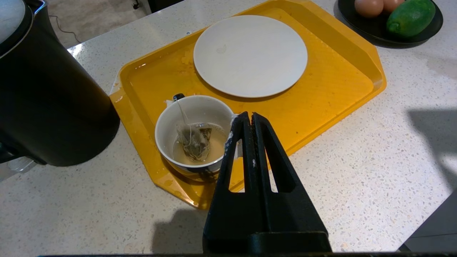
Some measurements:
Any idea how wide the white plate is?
Just about 8 inches.
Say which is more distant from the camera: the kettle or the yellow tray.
The more distant is the yellow tray.
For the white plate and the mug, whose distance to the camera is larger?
I'd go with the white plate.
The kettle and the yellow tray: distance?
My estimate is 17 inches.
